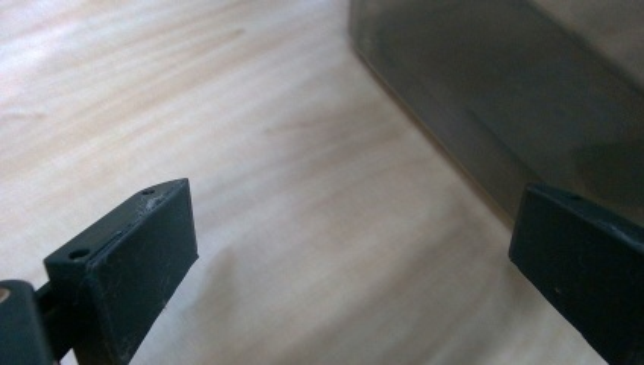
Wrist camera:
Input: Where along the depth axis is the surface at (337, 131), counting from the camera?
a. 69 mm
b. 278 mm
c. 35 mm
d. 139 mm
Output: d
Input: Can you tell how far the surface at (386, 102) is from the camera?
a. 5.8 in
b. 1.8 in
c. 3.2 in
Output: a
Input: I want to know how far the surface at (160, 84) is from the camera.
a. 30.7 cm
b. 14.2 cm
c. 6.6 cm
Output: b
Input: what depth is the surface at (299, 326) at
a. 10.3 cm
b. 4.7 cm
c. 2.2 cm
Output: a
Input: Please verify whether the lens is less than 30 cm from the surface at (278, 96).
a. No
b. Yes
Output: b
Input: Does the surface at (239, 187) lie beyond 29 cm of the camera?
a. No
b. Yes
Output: a
